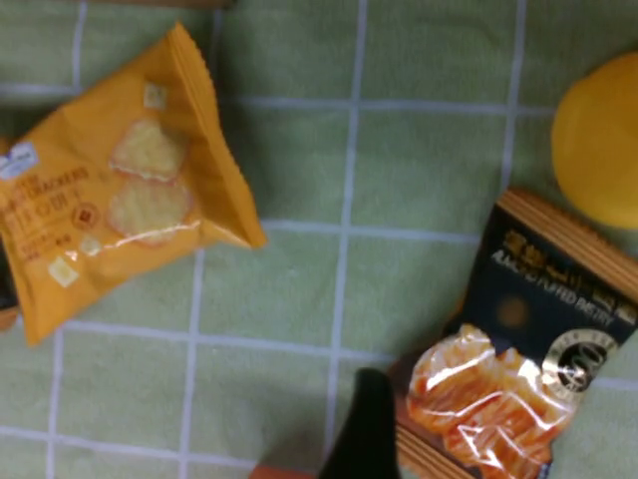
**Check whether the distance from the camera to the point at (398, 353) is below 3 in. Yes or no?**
no

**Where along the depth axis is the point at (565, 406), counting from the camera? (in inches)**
around 6.6 in

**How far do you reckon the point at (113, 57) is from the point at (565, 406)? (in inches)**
around 7.1 in

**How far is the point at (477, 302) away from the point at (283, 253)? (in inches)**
around 2.5 in

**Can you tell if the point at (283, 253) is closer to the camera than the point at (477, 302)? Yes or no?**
no

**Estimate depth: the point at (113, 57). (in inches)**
around 8.2 in

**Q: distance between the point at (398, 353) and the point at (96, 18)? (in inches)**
around 6.0 in

